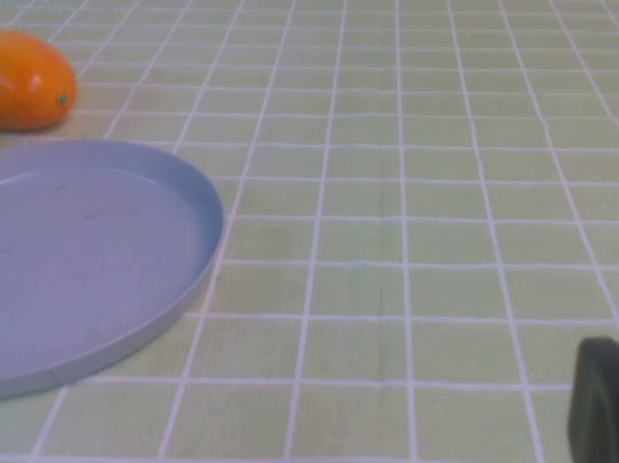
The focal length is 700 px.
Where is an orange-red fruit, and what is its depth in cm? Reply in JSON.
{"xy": [32, 80], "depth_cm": 47.8}
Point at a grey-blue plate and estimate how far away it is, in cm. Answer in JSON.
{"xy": [81, 259], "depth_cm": 39.3}
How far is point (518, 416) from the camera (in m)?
0.31
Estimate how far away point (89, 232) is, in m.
0.41
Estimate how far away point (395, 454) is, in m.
0.29
